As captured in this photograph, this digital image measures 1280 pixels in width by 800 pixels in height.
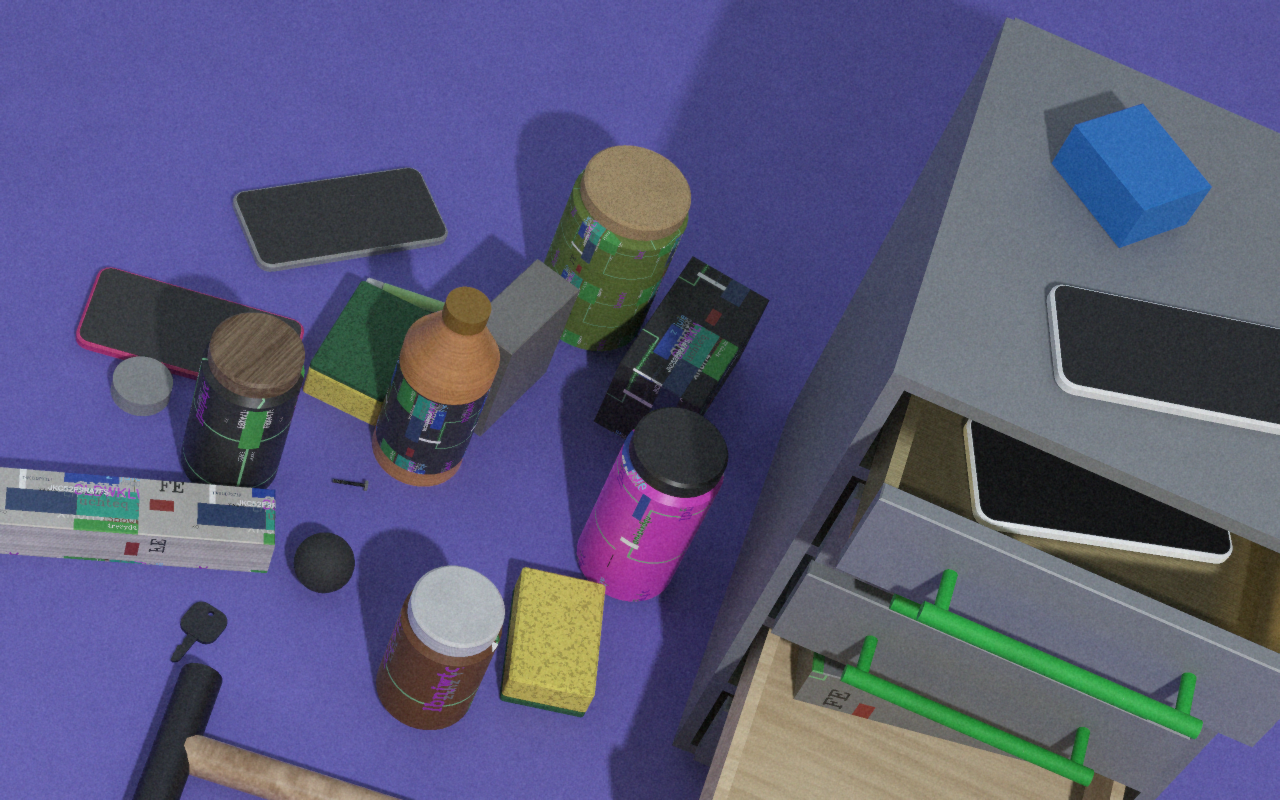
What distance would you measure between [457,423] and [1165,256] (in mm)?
489

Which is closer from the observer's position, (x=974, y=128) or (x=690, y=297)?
(x=974, y=128)

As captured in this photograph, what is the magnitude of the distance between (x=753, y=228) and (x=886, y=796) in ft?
1.797

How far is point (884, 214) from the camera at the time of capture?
198.9 centimetres

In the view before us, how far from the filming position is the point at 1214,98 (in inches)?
86.05

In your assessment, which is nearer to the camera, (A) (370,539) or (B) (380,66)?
(A) (370,539)

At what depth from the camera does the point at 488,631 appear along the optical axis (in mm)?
1527

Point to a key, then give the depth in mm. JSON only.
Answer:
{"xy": [200, 627], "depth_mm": 1594}

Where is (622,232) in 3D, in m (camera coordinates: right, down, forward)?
(-0.012, -0.116, 1.716)

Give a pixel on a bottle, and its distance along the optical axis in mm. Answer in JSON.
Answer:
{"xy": [437, 391], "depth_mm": 1624}

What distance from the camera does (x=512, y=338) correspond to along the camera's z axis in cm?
168.0

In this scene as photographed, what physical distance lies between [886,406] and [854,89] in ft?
2.527

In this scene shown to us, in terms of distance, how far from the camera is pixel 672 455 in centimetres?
160.2

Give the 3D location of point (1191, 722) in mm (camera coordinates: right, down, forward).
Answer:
(286, 167, 1290)

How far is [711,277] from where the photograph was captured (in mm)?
1798

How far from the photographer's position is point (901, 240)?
1569 mm

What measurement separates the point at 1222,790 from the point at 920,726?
0.956ft

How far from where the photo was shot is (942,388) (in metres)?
1.324

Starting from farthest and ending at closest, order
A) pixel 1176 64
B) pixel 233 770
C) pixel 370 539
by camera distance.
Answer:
pixel 1176 64, pixel 370 539, pixel 233 770
